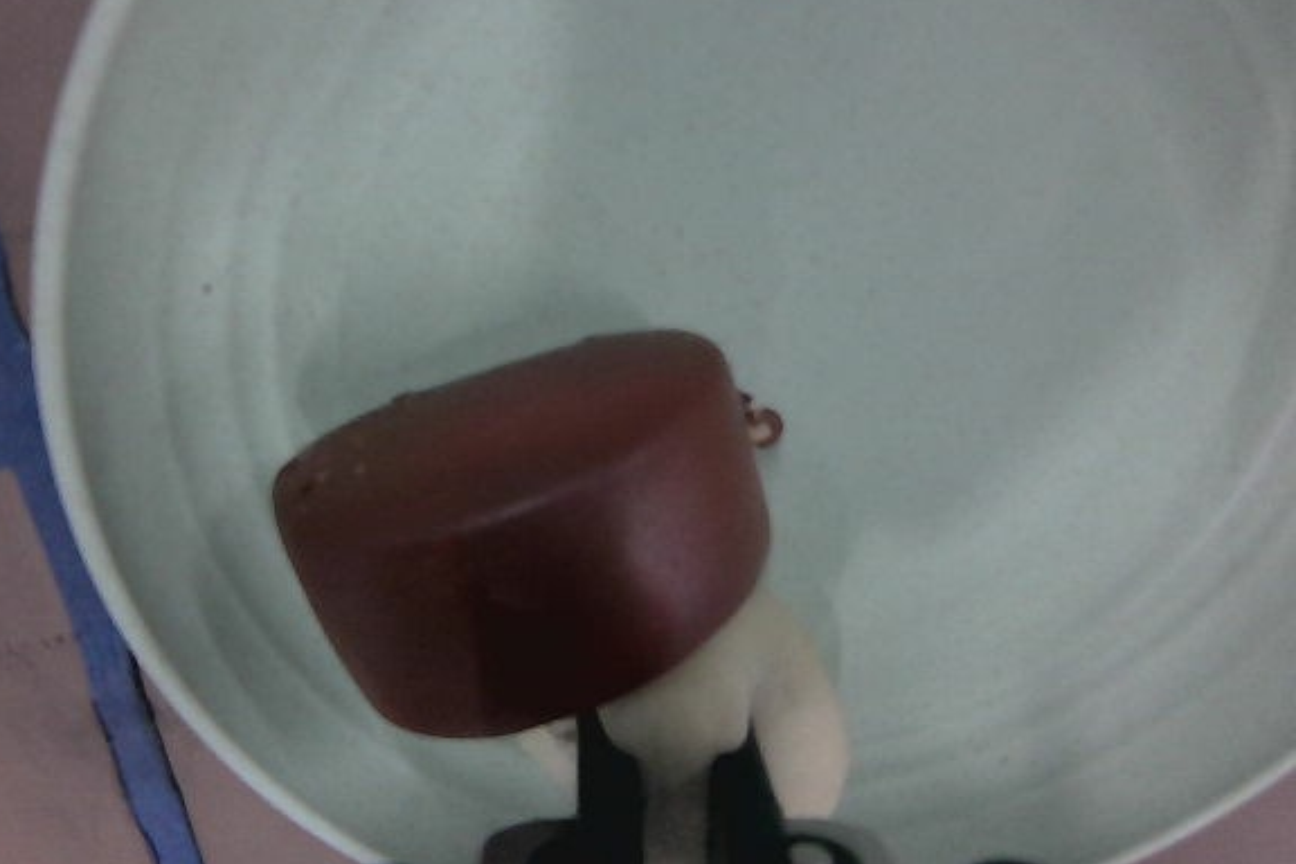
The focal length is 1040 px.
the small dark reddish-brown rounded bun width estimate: 0.058 metres
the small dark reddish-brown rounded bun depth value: 0.117 metres
